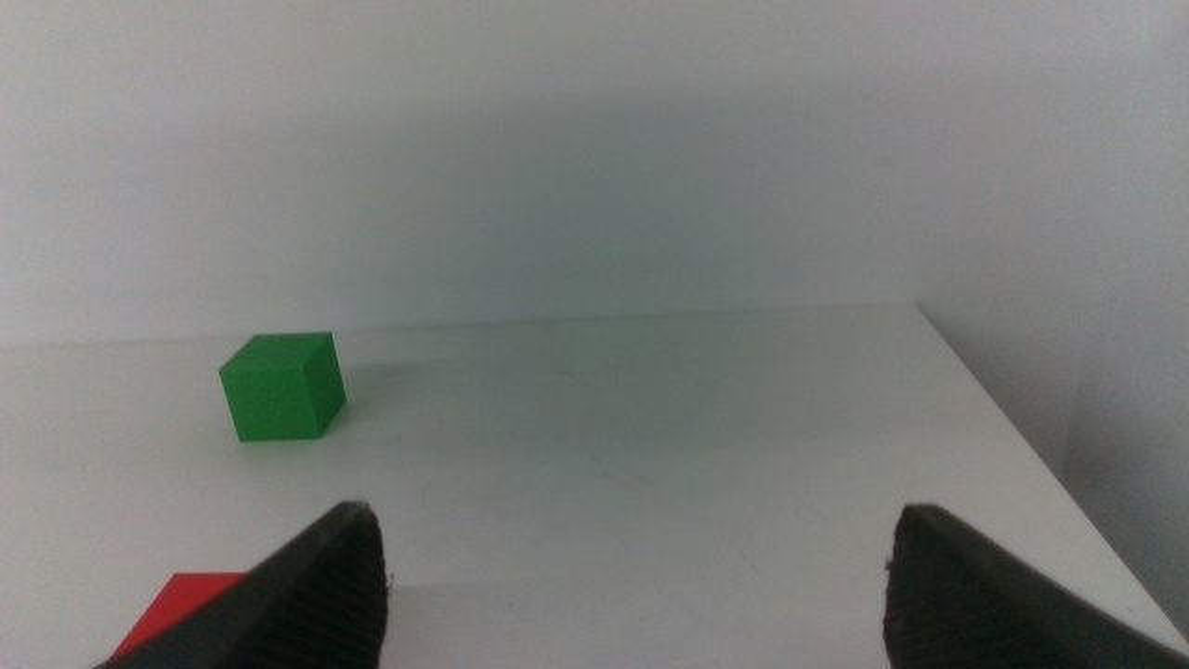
1. How wide should I open the fingers to get around the green cube? No need to be exact.
7 centimetres
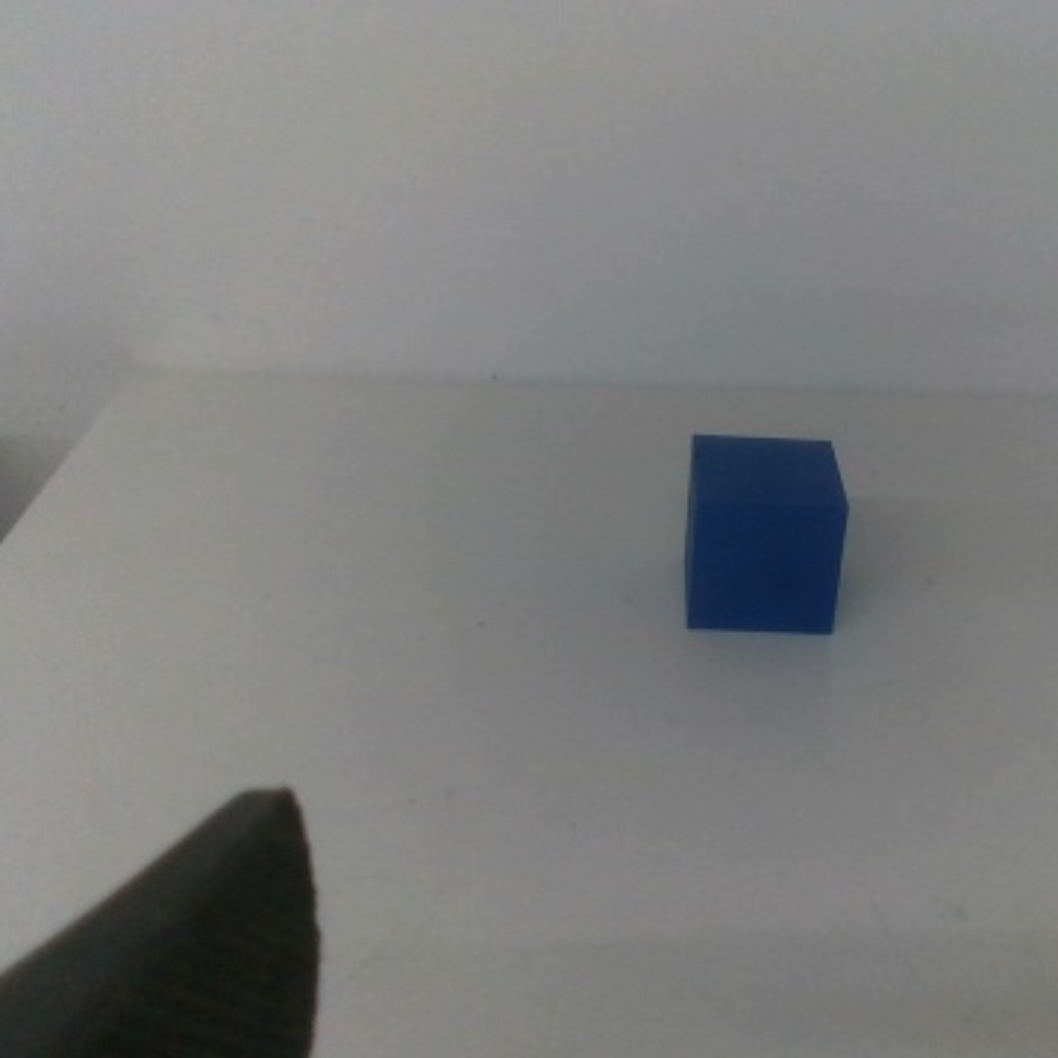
2. How wide should I open the fingers to get around the blue cube? No need to be exact.
5 centimetres
